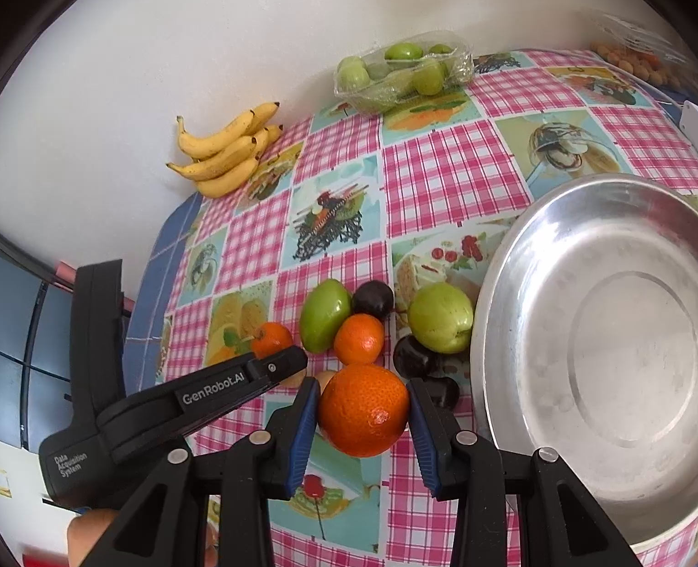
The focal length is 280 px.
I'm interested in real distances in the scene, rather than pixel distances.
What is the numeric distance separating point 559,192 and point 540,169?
0.066 m

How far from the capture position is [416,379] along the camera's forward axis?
0.364ft

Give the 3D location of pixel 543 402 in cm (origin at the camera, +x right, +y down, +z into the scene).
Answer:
(11.4, 6.7, 12.5)

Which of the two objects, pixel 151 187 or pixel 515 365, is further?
pixel 151 187

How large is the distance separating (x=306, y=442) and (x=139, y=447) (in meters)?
0.063

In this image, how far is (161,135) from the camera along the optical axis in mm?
451

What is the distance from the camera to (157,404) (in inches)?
3.08

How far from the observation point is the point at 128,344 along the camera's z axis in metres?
0.527

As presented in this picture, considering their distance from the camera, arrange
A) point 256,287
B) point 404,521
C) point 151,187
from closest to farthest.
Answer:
point 404,521 < point 256,287 < point 151,187

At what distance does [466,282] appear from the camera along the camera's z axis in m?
0.185

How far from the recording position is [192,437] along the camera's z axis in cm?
27.1

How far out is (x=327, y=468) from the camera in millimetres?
176

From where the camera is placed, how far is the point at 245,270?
1.084ft

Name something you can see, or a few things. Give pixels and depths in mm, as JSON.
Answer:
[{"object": "steel plate", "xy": [514, 308], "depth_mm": 147}]

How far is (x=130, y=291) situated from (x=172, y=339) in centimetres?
105.2

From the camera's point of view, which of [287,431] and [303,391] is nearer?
[287,431]

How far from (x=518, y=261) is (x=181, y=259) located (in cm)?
54.9

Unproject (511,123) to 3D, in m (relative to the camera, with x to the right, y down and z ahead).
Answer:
(0.160, -0.167, 0.215)
